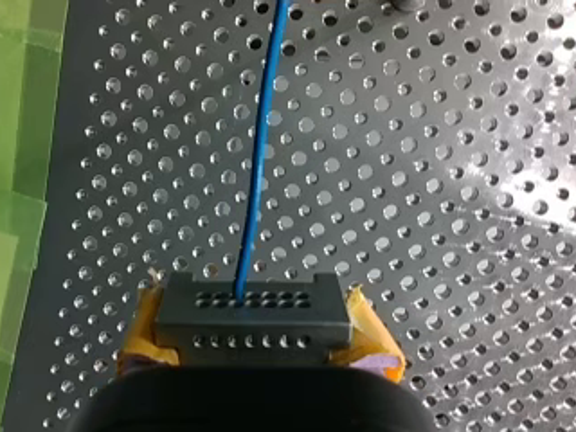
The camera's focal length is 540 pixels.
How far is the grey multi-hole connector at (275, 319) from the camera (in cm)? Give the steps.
Physical size ≈ 4.2 cm
Endpoints: (157, 319), (348, 319)
Apparent size = 348 - 157 = 191 px
Distance from the camera = focal length × physical size / apparent size = 540 × 4.2 / 191 = 11.9 cm
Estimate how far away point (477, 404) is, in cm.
33.7
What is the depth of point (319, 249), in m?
0.332
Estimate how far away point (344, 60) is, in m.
0.313
